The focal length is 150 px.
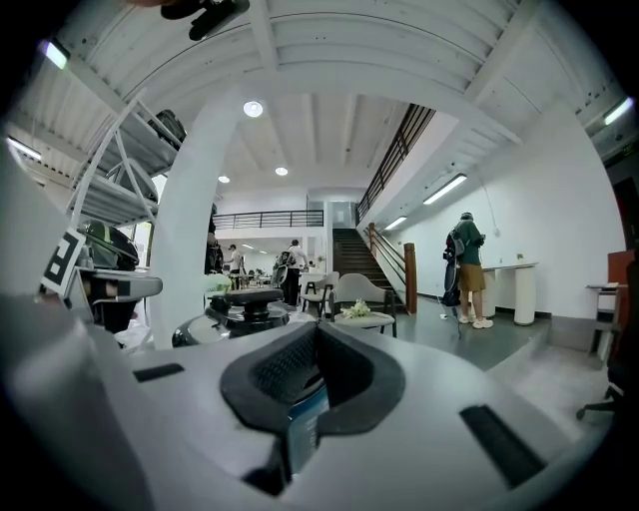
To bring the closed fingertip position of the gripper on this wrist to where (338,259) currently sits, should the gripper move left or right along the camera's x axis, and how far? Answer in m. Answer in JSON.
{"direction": "right", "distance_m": 0.353}

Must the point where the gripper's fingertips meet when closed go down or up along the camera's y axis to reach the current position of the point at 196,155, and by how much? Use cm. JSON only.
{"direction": "up", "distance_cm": 61.7}

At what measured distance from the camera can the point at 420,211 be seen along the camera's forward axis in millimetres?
3608

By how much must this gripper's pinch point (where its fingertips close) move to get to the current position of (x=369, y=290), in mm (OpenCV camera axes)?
(466, 311, 1177)

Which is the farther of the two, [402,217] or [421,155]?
[402,217]

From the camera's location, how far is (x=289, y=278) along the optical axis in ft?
10.94

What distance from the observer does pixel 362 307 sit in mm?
1080

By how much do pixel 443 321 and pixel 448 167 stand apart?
8.608ft

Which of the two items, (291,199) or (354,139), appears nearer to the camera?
(354,139)

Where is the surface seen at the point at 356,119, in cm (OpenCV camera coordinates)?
(132.0, -450.1, 412.9)

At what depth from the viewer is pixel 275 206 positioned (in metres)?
6.43

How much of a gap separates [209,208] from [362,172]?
712.5 cm

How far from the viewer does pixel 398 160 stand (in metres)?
2.71

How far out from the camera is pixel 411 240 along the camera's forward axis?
4.12 metres

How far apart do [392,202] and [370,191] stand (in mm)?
1665

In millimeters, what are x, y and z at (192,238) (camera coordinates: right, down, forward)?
(-709, -69, 701)

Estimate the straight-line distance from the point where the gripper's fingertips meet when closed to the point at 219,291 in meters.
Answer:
0.54

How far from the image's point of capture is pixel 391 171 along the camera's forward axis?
308.5 cm

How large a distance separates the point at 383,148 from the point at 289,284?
634.1cm

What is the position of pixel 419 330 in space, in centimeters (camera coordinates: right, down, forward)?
(134.1, 106.8, 163.6)

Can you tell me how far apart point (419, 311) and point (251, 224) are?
6679 mm

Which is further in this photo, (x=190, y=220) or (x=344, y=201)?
(x=344, y=201)

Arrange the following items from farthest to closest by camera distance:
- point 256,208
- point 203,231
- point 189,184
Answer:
point 256,208 → point 203,231 → point 189,184

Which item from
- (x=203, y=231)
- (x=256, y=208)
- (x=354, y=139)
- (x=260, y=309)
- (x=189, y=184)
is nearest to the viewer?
(x=260, y=309)

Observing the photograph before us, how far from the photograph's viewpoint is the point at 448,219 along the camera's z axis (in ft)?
8.72

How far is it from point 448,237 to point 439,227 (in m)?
1.55

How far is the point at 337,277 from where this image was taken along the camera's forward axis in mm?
2094
